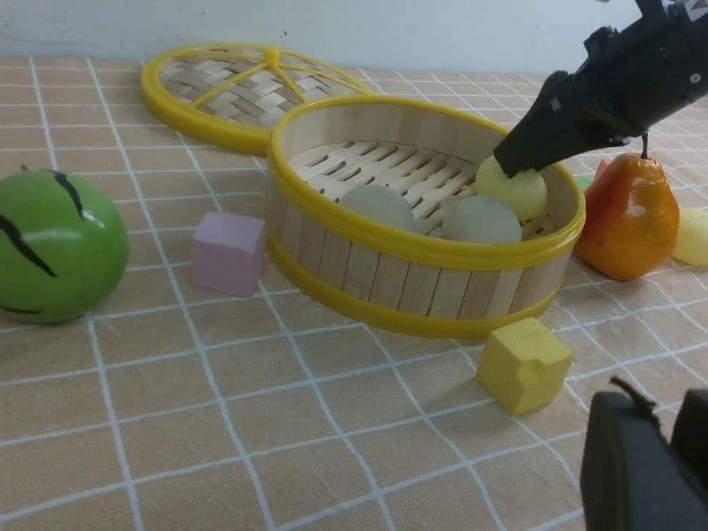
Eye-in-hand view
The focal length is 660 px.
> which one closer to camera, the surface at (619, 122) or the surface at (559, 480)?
The surface at (559, 480) is closest.
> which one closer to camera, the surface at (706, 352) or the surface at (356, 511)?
It looks like the surface at (356, 511) is nearer.
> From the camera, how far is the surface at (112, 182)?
18.9 in, roughly.
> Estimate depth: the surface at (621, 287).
Approximately 18.7 in.
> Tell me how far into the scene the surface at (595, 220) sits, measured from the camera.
Its depth is about 18.3 in.
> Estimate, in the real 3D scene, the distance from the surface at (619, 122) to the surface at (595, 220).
Roughly 3.6 in in a straight line.
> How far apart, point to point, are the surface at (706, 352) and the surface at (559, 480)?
6.9 in or so.
